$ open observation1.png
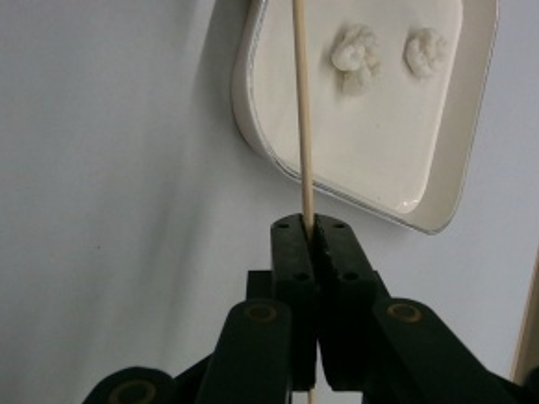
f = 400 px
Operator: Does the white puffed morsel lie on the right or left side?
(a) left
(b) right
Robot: (b)
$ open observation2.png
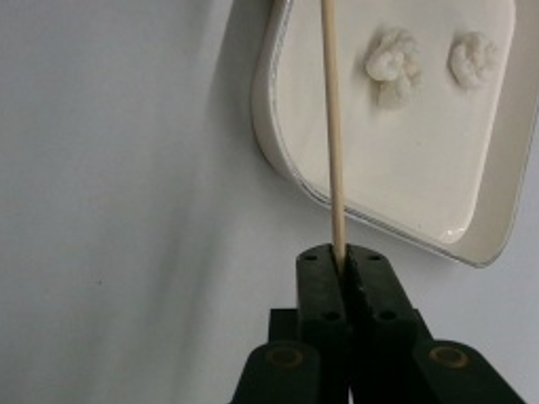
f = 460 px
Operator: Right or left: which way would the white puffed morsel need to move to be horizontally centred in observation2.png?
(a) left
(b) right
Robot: (a)
